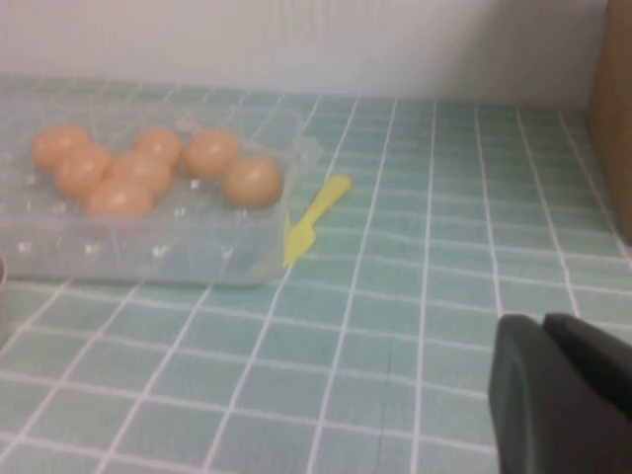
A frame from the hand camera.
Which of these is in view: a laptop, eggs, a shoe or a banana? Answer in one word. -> Eggs
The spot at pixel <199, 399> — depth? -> 12 inches.
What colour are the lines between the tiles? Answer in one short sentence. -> The lines between the tiles are white.
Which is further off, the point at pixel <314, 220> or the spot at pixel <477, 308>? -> The point at pixel <314, 220>.
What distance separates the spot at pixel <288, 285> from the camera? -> 16 inches.
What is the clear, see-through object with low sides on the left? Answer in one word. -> Container
